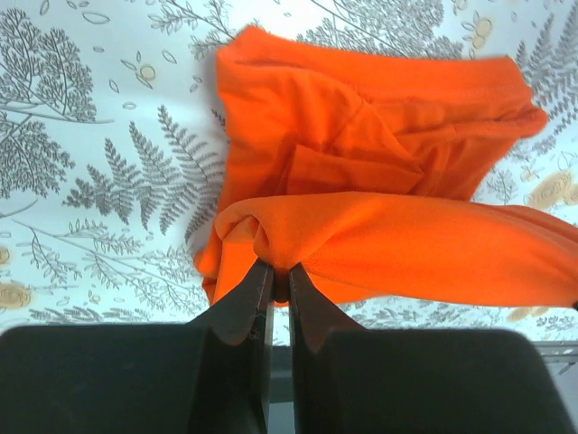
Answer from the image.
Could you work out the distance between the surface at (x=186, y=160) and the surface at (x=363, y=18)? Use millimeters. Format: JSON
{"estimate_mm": 132}
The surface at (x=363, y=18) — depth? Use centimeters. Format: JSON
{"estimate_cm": 20}
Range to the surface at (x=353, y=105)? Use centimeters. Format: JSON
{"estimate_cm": 21}
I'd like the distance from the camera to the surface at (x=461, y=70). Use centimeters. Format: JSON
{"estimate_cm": 23}
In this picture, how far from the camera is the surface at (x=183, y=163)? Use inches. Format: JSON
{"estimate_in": 9}
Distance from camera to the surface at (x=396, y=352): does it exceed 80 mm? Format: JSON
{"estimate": false}
